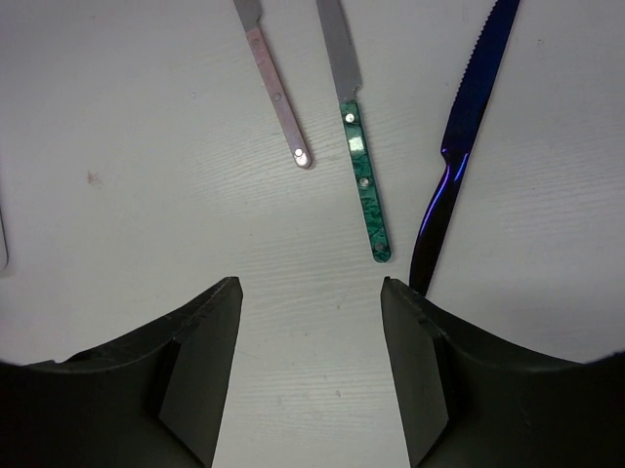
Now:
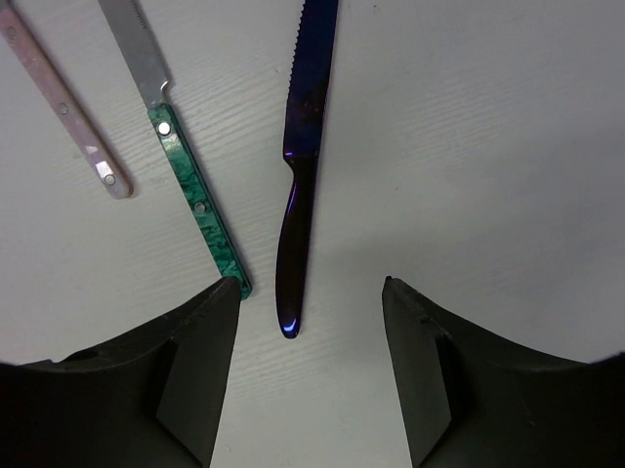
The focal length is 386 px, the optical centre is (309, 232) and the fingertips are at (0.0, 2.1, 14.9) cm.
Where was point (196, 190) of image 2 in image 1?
[364, 168]
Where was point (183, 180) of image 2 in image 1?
[355, 159]
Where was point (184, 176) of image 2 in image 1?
[356, 156]
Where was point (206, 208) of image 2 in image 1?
[369, 182]
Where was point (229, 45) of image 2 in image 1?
[413, 62]
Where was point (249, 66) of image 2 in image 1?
[426, 80]
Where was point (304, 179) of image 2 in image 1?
[455, 171]
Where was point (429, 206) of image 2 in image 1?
[561, 207]
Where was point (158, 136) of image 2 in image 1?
[344, 124]
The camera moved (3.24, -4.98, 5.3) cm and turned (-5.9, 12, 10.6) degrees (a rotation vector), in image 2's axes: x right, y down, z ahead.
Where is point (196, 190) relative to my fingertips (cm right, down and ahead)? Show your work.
In image 1: (364, 168)
Lens distortion: small
Without the rotation = (364, 168) rotated by (5.9, -12, -10.6) degrees = (267, 125)
Disparity in x = 267 - 196 = 71 px
Pixels from centre = 267 - 309 = -42 px
Depth = (focal length * move right - pixels from centre * move ahead) / disparity = (386 * 3.24 - (-42) * 5.3) / 71 = (1250.64 - (-222.6)) / 71 = 1473.24 / 71 = 20.7 cm
Right of the camera = (x - centre x) * depth / focal length = (196 - 309) * 20.7 / 386 = -6.1 cm
Down from the camera = (y - centre y) * depth / focal length = (190 - 232) * 20.7 / 386 = -2.3 cm
Offset = (right, down, depth) - fingertips = (-6.1, -2.3, 20.7) - (0.0, 2.1, 14.9) = (-6.1, -4.4, 5.8) cm
Between the fingers? no
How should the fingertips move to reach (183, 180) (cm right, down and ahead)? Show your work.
In image 1: (355, 159)
Lens distortion: small
Without the rotation = (355, 159) rotated by (5.9, -12, -10.6) degrees = (256, 117)
Disparity in x = 256 - 183 = 73 px
Pixels from centre = 256 - 309 = -53 px
Depth = (focal length * move right - pixels from centre * move ahead) / disparity = (386 * 3.24 - (-53) * 5.3) / 73 = (1250.64 - (-280.9)) / 73 = 1531.54 / 73 = 21.0 cm
Right of the camera = (x - centre x) * depth / focal length = (183 - 309) * 21.0 / 386 = -6.9 cm
Down from the camera = (y - centre y) * depth / focal length = (180 - 232) * 21.0 / 386 = -2.8 cm
Offset = (right, down, depth) - fingertips = (-6.9, -2.8, 21.0) - (0.0, 2.1, 14.9) = (-6.9, -4.9, 6.1) cm
Between the fingers? no
